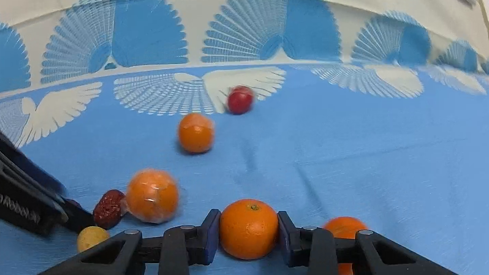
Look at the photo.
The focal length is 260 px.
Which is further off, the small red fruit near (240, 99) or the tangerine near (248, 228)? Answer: the small red fruit
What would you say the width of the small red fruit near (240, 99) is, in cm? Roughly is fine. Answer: 3 centimeters
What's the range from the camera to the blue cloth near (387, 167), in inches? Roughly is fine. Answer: 8 inches
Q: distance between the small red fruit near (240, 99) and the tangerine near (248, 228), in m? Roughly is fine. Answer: 0.18 meters
